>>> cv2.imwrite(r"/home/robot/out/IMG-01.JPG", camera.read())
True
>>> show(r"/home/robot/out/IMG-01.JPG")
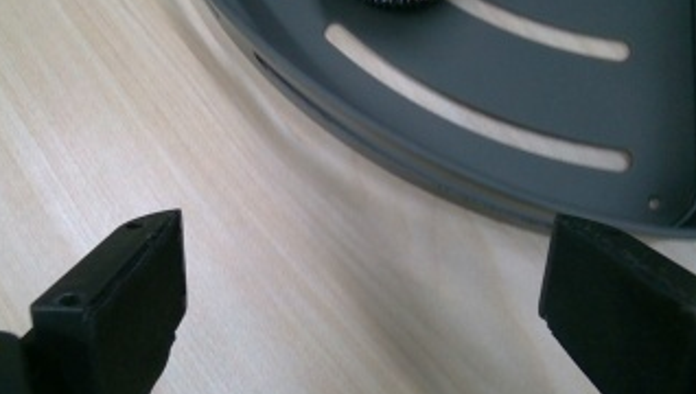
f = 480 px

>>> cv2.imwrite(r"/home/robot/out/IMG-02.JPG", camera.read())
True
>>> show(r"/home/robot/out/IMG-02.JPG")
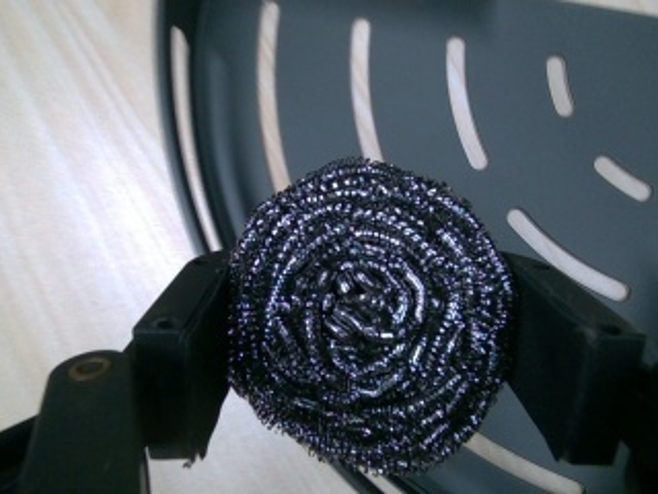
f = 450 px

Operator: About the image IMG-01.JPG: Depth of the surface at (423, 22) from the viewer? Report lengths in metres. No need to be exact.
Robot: 0.18 m
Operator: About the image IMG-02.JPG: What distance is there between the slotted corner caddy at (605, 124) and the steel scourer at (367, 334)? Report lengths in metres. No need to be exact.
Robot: 0.17 m
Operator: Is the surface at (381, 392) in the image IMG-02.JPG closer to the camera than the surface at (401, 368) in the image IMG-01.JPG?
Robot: yes
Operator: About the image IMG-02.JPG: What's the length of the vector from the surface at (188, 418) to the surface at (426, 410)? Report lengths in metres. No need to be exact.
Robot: 0.04 m
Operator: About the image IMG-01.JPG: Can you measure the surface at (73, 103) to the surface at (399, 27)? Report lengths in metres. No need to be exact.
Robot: 0.13 m
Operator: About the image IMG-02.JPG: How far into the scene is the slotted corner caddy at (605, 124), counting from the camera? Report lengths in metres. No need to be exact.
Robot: 0.18 m
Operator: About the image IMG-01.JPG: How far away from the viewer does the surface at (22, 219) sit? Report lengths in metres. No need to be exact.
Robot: 0.18 m
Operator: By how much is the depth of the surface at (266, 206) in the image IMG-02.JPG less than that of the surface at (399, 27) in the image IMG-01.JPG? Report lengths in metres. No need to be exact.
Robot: 0.11 m
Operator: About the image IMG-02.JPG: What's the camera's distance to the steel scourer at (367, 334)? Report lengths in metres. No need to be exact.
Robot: 0.07 m
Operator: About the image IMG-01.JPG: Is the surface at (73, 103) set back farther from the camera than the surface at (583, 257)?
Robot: yes
